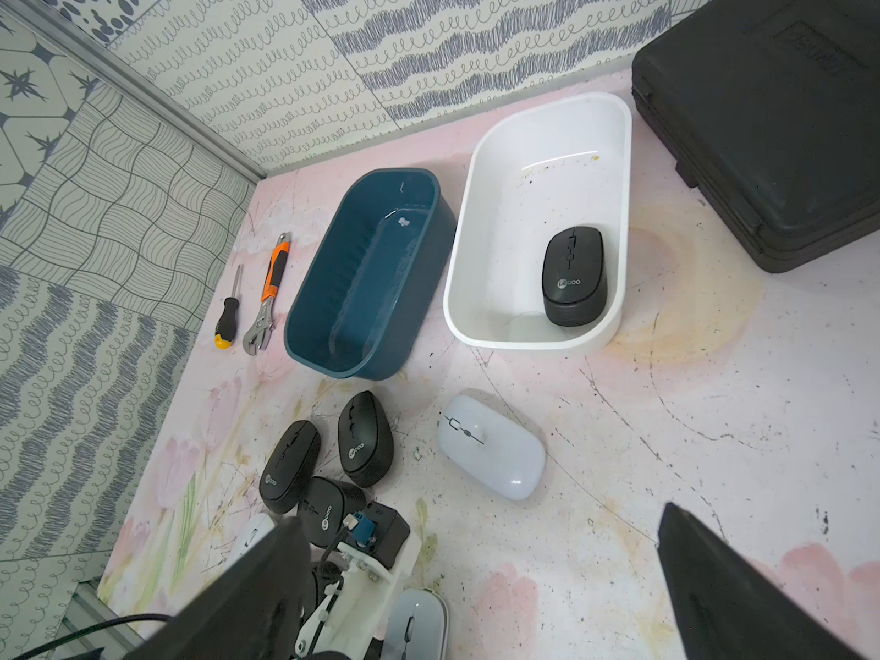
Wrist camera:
Query: Horizontal and vertical move so the jaws point at the white box located at (529, 143), in cm? Return JSON. Positive means left and up.
Result: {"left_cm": -5.1, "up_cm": 7.0}
Query: What lateral offset separates the black mouse located at (572, 273) from the gripper's fingertips, in cm? Return JSON. Count left as positive.
Result: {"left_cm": -8.2}
Query: How far ahead of your fingertips is the black mouse located at (572, 273), counting only the way the gripper faces, in cm? Return JSON.
Result: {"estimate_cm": 26.2}
Query: How much more must the gripper move forward for its fingers to be level with the white box located at (529, 143), in cm? Return JSON.
Result: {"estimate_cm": 39.1}
